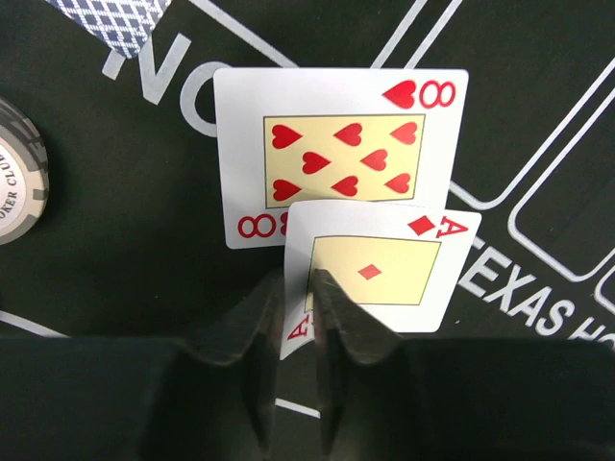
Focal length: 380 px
Which is nearest the camera out of the mat at (115, 240) and the point at (37, 120)?
A: the point at (37, 120)
B: the mat at (115, 240)
A
Which is nearest the camera out of the point at (477, 351) and the point at (243, 213)?
A: the point at (477, 351)
B: the point at (243, 213)
A
Which is nearest the camera out of the point at (62, 146) and the point at (564, 205)?
A: the point at (62, 146)
B: the point at (564, 205)
A
camera to the point at (253, 90) distance pls
A: 7.5 cm
B: 11.9 cm
C: 4.7 cm
B
